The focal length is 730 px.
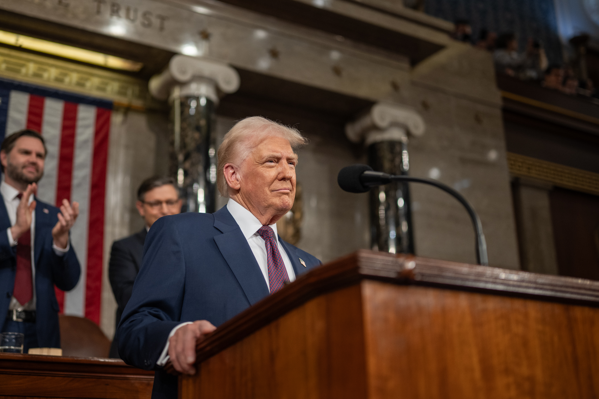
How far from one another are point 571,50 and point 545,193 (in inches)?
120

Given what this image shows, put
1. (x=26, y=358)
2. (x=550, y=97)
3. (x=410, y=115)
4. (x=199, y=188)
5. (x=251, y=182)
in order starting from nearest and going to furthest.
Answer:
(x=251, y=182) < (x=26, y=358) < (x=199, y=188) < (x=410, y=115) < (x=550, y=97)

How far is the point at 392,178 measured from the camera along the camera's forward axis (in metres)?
2.73

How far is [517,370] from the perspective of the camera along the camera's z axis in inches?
51.2

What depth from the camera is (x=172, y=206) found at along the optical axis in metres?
4.13

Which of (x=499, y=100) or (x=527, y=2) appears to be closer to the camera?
(x=499, y=100)

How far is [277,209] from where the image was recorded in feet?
6.97

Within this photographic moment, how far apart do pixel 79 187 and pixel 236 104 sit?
1.78 metres

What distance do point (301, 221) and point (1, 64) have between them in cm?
293

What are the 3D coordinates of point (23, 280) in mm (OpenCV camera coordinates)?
(-1341, 392, 3527)

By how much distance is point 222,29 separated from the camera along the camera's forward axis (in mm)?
6268

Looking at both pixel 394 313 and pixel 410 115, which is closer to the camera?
pixel 394 313

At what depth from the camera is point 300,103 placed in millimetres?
7087

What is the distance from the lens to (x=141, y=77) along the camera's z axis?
639 cm

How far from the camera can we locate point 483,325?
1.29m

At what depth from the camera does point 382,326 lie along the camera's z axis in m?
1.17

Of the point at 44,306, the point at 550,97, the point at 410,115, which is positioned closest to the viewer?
the point at 44,306

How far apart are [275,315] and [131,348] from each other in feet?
1.70

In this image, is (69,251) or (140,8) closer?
(69,251)

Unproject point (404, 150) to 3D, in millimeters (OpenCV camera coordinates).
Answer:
(992, -466, 7026)

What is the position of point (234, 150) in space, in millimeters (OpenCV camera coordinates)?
(-198, -151, 2227)

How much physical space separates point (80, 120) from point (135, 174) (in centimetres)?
65

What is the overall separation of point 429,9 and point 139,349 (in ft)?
26.7
